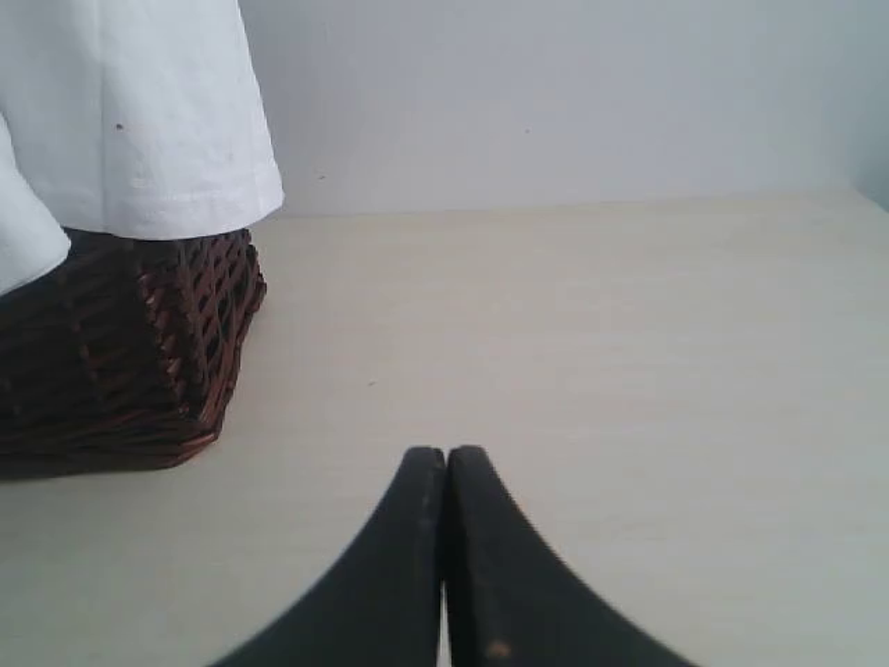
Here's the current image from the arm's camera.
Which way, left or right, should you tell someone standing behind the camera and facing the same way to turn so the basket seen at (121, 343) is straight ahead? left
Should the operator aim the camera further right or left to frame the basket seen at (121, 343) in the middle? left
